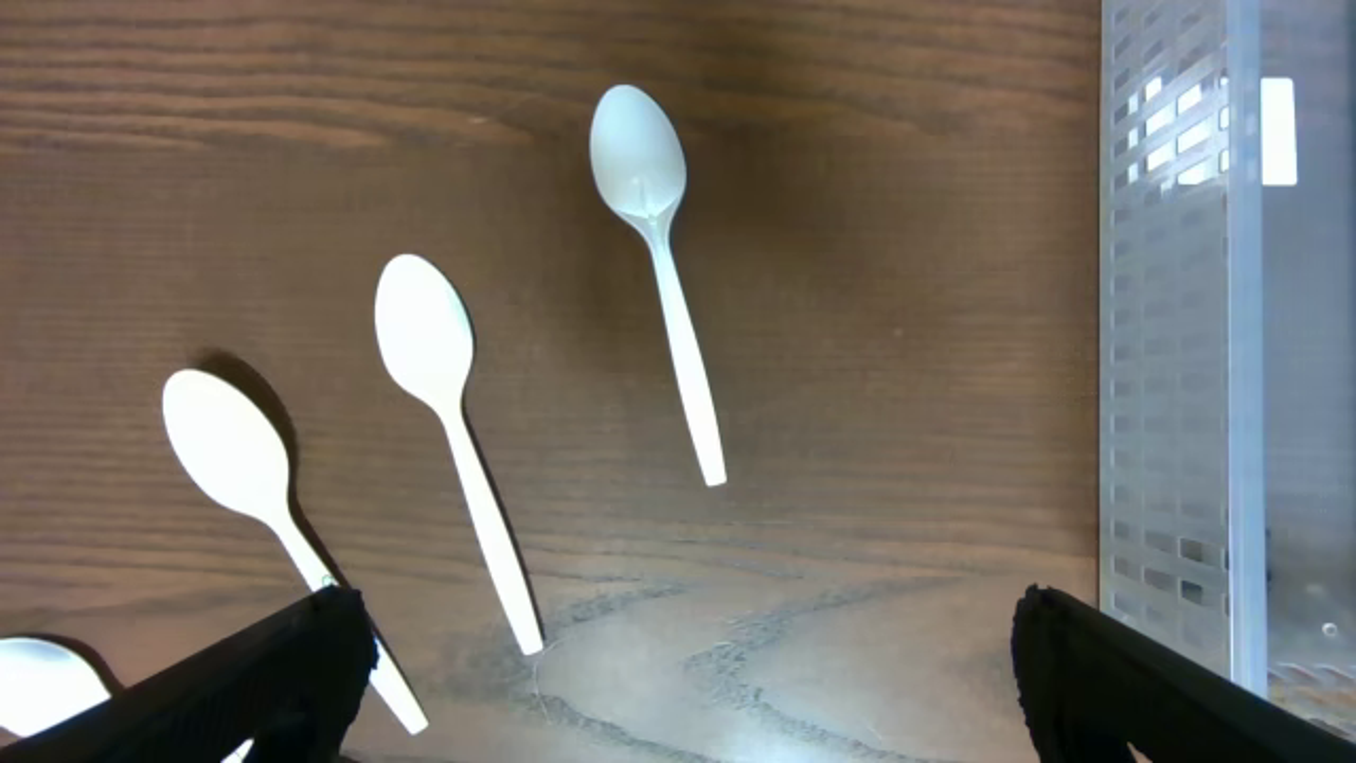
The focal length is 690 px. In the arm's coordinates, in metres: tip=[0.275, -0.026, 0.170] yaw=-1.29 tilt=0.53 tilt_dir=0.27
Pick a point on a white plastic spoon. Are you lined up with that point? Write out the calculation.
White plastic spoon: pixel (223, 435)
Where the gripper would land: (677, 503)
Offset right in the image ≈ -0.180 m
Offset up in the image ≈ 0.026 m
Image right, in the arm's axes = (cos(yaw), sin(yaw)) = (cos(-1.29), sin(-1.29)) = (0.277, -0.961)
Image up, in the arm's axes = (-sin(yaw), cos(yaw)) = (0.961, 0.277)
Move = offset right × image right + offset up × image up = -0.180 × (0.277, -0.961) + 0.026 × (0.961, 0.277) = (-0.025, 0.180) m
New position = tip + move = (0.275, -0.026) + (-0.025, 0.180) = (0.250, 0.154) m
Length of the move = √((-0.025)² + 0.180²) = 0.182 m
Lined up (within 0.02 m)? 0.182 ≥ 0.02, so no
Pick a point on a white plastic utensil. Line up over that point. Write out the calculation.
White plastic utensil: pixel (426, 340)
Where the gripper would land: (677, 503)
Offset right in the image ≈ -0.102 m
Offset up in the image ≈ 0.065 m
Image right, in the arm's axes = (cos(yaw), sin(yaw)) = (cos(-1.29), sin(-1.29)) = (0.277, -0.961)
Image up, in the arm's axes = (-sin(yaw), cos(yaw)) = (0.961, 0.277)
Move = offset right × image right + offset up × image up = -0.102 × (0.277, -0.961) + 0.065 × (0.961, 0.277) = (0.034, 0.116) m
New position = tip + move = (0.275, -0.026) + (0.034, 0.116) = (0.309, 0.090) m
Length of the move = √(0.034² + 0.116²) = 0.121 m
Lined up to begin with (within 0.02 m)? 0.121 ≥ 0.02, so no
